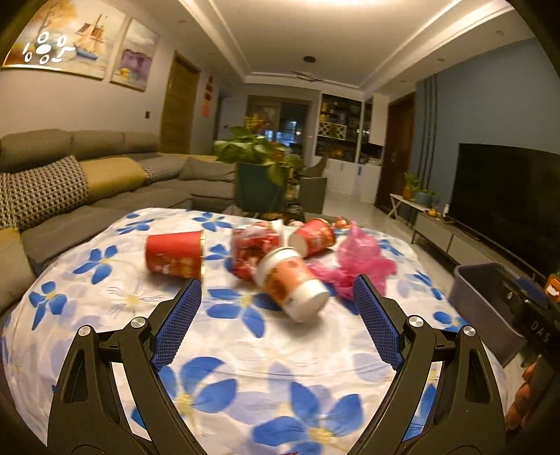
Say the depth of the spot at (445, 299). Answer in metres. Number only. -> 0.27
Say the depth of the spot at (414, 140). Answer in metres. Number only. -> 2.70
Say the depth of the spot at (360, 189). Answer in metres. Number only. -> 4.46
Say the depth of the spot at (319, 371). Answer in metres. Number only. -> 0.17
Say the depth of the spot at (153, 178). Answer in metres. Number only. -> 1.64
